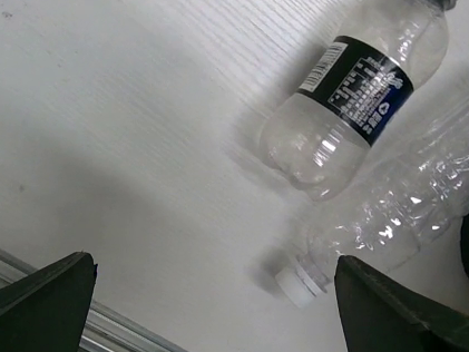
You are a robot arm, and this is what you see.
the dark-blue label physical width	5.2 cm.
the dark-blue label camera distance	23.8 cm.
